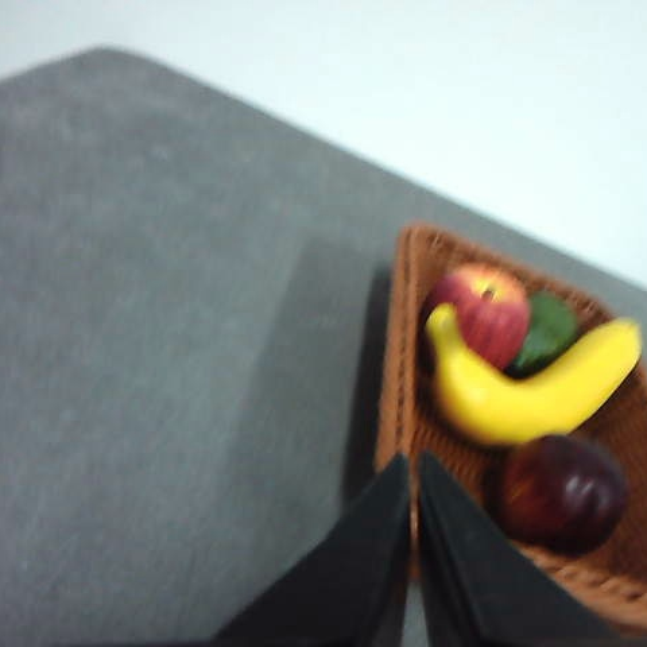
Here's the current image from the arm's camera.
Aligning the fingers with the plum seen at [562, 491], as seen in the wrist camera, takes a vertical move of 0.11 m down.
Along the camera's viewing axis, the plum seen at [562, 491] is 0.30 m out.
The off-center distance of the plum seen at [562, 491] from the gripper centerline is 0.07 m to the right.
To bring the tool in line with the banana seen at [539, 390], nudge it right.
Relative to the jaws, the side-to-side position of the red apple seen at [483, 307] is 0.04 m to the right.
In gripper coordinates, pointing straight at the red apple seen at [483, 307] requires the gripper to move down.
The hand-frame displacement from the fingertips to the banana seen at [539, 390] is 0.07 m to the right, 0.09 m down and 0.22 m forward.
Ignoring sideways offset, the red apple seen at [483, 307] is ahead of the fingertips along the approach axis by 0.25 m.
